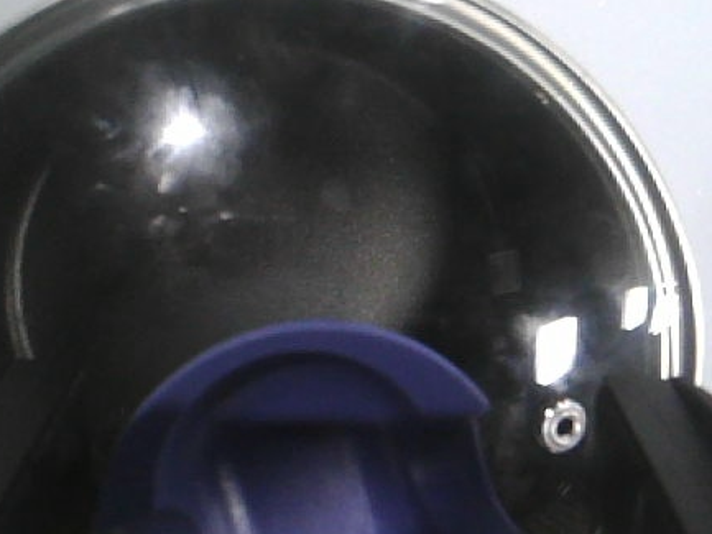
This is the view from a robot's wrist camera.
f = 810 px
| camera depth of the spot at x=648, y=296 | 165 mm. |
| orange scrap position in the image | No orange scrap in view. |
| knob pixel | x=313, y=515 |
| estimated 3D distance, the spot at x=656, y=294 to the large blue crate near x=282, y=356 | No large blue crate in this image. |
